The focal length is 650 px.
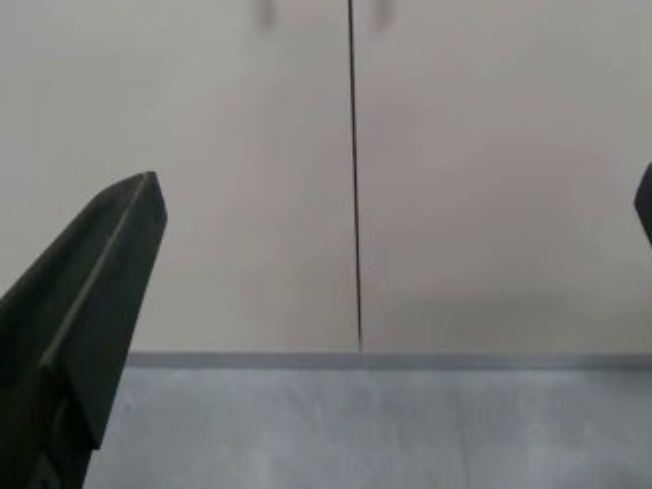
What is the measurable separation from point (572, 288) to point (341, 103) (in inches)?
11.13

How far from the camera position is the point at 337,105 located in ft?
1.40

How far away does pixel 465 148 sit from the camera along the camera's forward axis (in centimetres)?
45.1

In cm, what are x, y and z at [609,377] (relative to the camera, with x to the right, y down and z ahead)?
(32.5, 15.2, 72.4)

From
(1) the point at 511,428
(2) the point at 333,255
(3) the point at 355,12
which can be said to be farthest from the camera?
(1) the point at 511,428

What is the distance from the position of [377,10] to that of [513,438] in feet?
1.62

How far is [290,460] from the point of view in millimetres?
686

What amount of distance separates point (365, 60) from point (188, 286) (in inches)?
10.50

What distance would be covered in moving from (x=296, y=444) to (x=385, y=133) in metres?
0.39

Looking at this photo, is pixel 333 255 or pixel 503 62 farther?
pixel 333 255

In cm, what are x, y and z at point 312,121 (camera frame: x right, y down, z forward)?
(-0.9, -8.4, 43.7)

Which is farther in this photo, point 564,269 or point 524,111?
point 564,269

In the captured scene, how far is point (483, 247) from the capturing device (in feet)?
1.71

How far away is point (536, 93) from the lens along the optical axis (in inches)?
16.47

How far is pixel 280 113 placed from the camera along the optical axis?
1.418 feet

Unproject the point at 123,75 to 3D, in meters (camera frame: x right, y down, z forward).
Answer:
(-0.131, -0.109, 0.417)

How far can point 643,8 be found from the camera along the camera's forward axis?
0.37 metres

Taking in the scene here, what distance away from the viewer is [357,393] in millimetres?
722

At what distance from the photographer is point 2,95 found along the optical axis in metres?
0.43

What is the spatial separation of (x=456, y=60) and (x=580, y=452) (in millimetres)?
472

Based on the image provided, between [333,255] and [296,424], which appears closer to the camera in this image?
[333,255]

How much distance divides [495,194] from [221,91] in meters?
0.21

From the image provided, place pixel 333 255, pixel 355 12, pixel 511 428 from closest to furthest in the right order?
pixel 355 12 → pixel 333 255 → pixel 511 428
